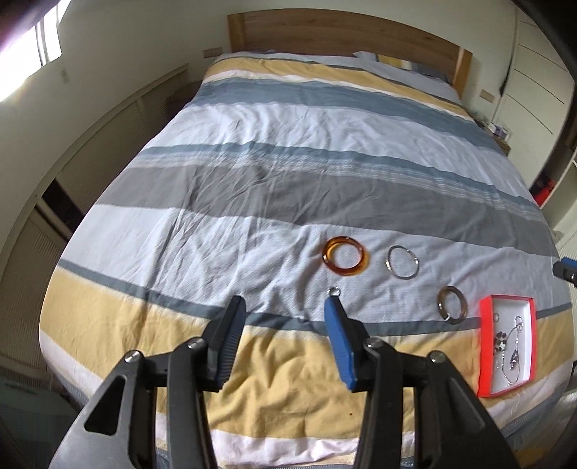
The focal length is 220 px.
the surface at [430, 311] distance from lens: 12.3 inches
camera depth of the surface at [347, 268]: 14.2 inches
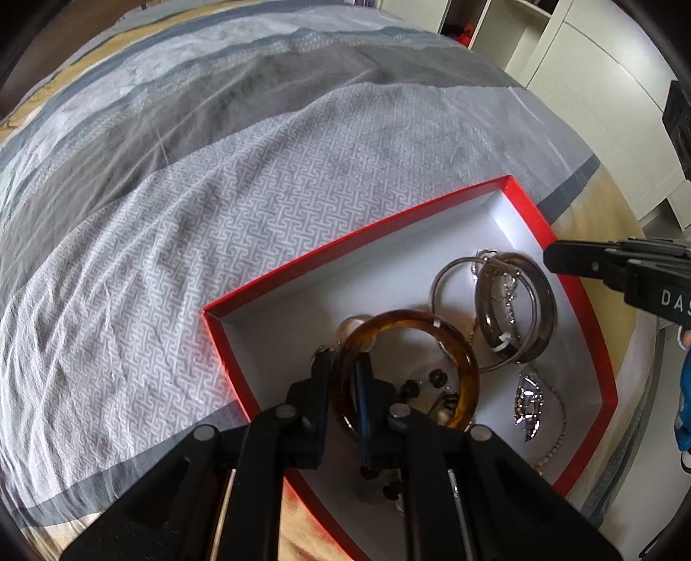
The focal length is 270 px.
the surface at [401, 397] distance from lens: 4.9 inches
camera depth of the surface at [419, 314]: 5.0 inches
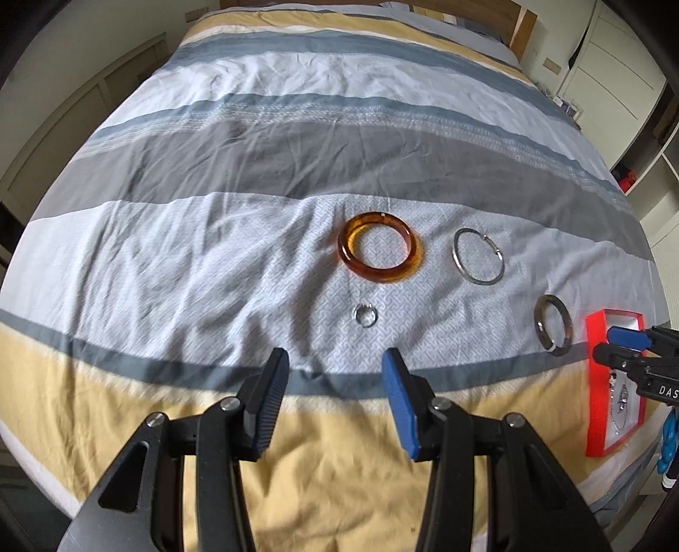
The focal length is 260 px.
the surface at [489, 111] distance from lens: 16.7 inches
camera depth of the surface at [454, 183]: 11.6 inches
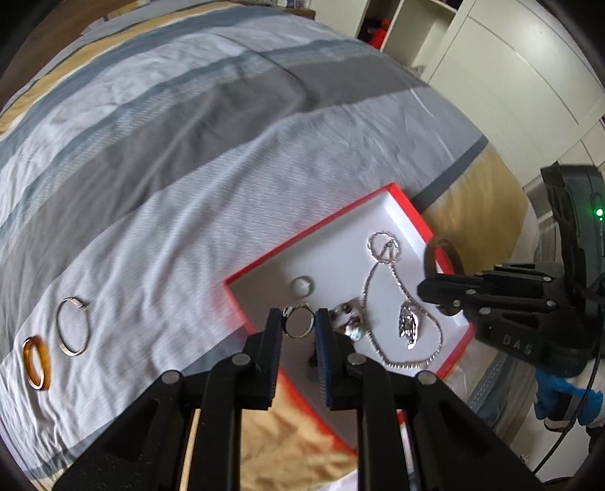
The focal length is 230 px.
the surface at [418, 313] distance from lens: 9.3 inches
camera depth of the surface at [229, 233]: 8.9 inches
